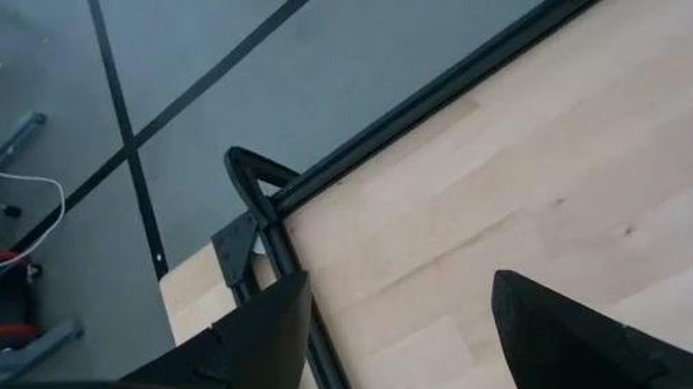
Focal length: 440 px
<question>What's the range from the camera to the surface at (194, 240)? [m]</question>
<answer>I'd say 1.68 meters.</answer>
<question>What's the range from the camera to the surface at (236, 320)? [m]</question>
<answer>I'd say 0.08 meters.</answer>
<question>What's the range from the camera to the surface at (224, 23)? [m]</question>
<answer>I'd say 1.86 meters.</answer>
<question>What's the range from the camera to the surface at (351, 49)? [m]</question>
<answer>I'd say 1.51 meters.</answer>
